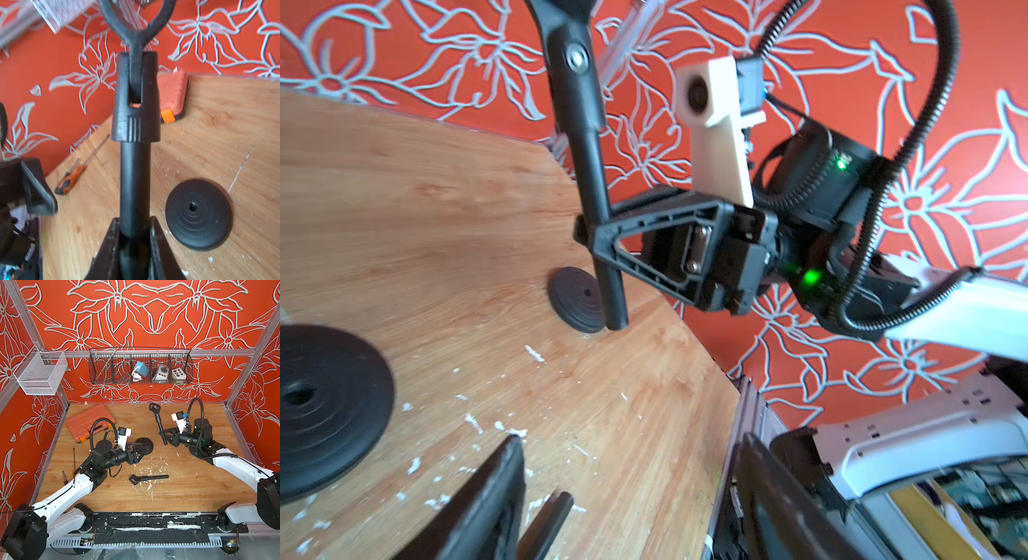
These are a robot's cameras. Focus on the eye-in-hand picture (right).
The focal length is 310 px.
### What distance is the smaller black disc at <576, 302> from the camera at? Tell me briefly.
Depth: 45.8 cm.

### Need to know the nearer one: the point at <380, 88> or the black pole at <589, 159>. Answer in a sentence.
The nearer one is the black pole at <589, 159>.

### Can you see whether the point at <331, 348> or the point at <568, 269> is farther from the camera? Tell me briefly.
Probably the point at <568, 269>.

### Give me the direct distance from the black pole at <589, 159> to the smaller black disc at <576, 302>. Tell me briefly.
approx 31.4 cm

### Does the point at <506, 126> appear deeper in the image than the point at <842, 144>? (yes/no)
yes

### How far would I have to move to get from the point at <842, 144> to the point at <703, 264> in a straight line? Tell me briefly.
11.7 cm

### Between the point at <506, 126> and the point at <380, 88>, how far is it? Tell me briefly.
Somewhere around 25.2 cm.

